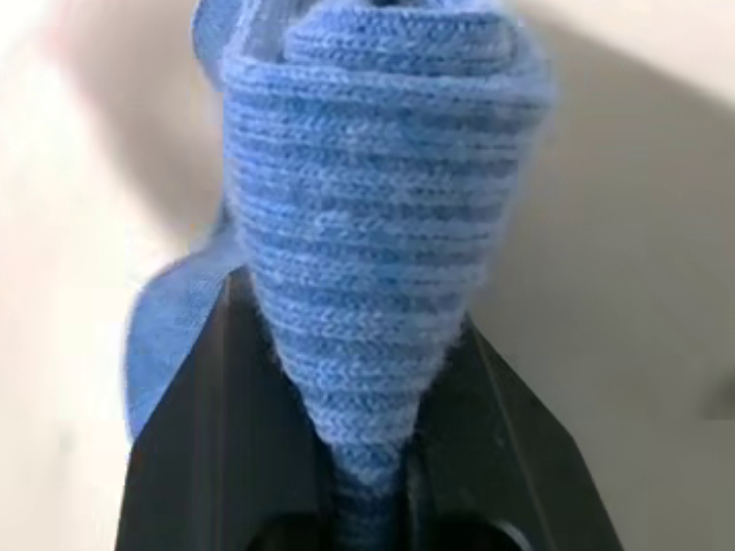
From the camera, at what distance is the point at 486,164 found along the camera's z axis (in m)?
0.062

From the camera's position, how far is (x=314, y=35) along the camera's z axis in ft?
0.195

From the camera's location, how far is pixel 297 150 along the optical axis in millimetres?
59

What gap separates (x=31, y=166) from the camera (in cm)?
25.5

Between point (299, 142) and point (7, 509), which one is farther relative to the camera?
point (7, 509)

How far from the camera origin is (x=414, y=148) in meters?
0.059

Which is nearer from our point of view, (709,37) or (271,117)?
(271,117)

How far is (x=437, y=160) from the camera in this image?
0.195 ft

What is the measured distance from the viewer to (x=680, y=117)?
0.119m

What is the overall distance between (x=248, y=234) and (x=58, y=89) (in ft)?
0.730

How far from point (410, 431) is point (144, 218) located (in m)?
0.150

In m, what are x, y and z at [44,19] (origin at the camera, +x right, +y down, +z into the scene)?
(-0.122, -0.097, 0.283)

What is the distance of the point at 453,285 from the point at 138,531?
0.030 m

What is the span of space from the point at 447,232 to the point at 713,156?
0.068 m

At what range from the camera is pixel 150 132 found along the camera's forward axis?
0.682 ft

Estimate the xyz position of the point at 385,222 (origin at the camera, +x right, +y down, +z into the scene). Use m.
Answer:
(0.001, -0.004, 0.060)

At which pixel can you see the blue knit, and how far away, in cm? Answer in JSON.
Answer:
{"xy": [371, 214], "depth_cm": 5.9}

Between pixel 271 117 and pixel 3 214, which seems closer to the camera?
pixel 271 117
